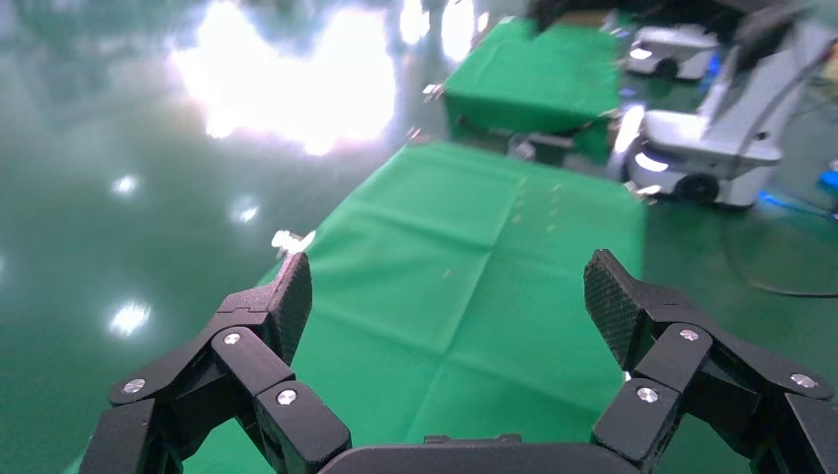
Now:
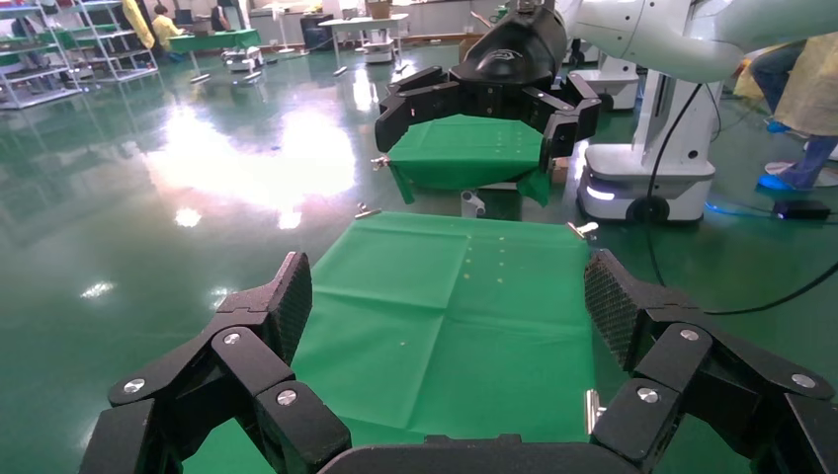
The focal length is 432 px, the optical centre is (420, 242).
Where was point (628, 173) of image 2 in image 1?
[686, 146]
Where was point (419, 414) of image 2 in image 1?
[460, 340]
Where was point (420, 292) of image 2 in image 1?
[467, 227]
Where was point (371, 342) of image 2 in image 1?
[414, 267]
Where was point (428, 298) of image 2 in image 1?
[475, 234]
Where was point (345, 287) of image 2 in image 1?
[391, 211]
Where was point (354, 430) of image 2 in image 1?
[392, 348]
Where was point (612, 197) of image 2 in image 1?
[662, 168]
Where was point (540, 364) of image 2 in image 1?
[585, 317]
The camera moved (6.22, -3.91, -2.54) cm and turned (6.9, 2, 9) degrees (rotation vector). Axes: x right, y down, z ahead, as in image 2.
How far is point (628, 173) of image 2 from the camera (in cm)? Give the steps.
In image 1: (686, 146)
Lens distortion: small
Corrected for the turn = (686, 146) rotated by (-6.9, -2, -9) degrees = (646, 163)
Shift in x = 646 − 628 = 18 px
Pixels from centre = 646 − 420 = 226 px
Depth = (focal length × move right − pixels from centre × move ahead) / shift = (432 × 6.22 − 226 × (-2.54)) / 18 = (2687.04 − (-574.04)) / 18 = 3261.08 / 18 = 181.2 cm
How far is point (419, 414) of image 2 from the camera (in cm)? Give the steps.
In image 1: (460, 340)
Lens distortion: small
Corrected for the turn = (460, 340) rotated by (-6.9, -2, -9) degrees = (465, 389)
Shift in x = 465 − 419 = 46 px
Pixels from centre = 465 − 420 = 45 px
Depth = (focal length × move right − pixels from centre × move ahead) / shift = (432 × 6.22 − 45 × (-2.54)) / 46 = (2687.04 − (-114.3)) / 46 = 2801.34 / 46 = 60.9 cm
